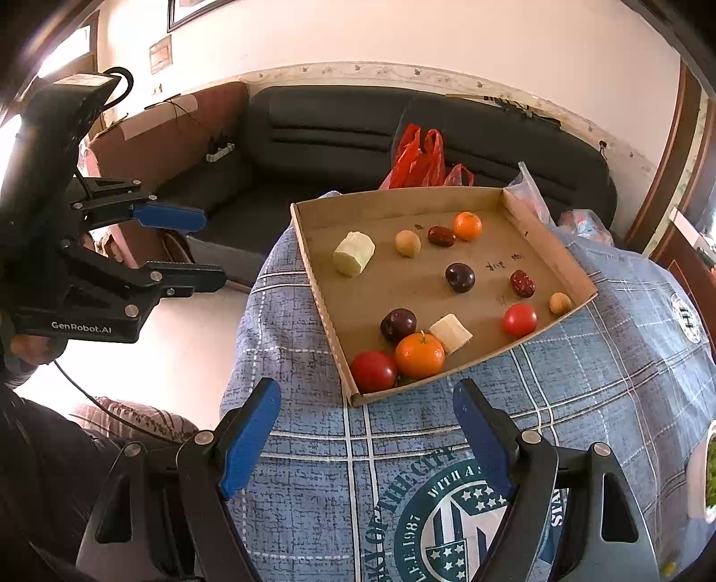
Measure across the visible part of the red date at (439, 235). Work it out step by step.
Real span ≈ 3.1 cm
Endpoints: (427, 233), (455, 239)
Span in pixels = √((455 − 427)² + (239 − 233)²) = 29 px
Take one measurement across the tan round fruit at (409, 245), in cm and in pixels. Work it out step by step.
Real span ≈ 2.7 cm
Endpoints: (397, 233), (417, 253)
Span in pixels = √((417 − 397)² + (253 − 233)²) = 28 px
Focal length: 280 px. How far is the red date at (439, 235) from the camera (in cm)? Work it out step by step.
Depth = focal length × real span ÷ span in pixels = 280 × 3.1 ÷ 29 = 29.9 cm
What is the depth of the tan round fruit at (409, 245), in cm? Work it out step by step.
Depth = focal length × real span ÷ span in pixels = 280 × 2.7 ÷ 28 = 27.0 cm
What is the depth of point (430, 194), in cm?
31.2
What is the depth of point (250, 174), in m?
1.180
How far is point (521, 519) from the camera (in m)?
0.042
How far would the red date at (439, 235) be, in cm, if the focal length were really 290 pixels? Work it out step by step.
Depth = focal length × real span ÷ span in pixels = 290 × 3.1 ÷ 29 = 31.0 cm
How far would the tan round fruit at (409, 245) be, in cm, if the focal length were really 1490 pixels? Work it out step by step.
Depth = focal length × real span ÷ span in pixels = 1490 × 2.7 ÷ 28 = 143.7 cm
